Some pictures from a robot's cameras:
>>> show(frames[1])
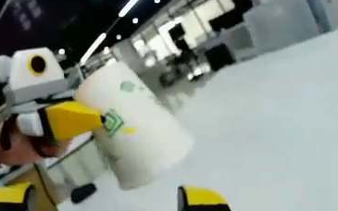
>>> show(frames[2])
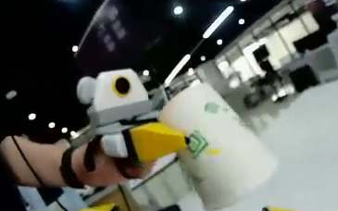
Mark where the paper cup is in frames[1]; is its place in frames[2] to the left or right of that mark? Right.
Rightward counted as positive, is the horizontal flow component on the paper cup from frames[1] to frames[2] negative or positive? Positive.
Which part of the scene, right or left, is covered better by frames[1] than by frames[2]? Right.
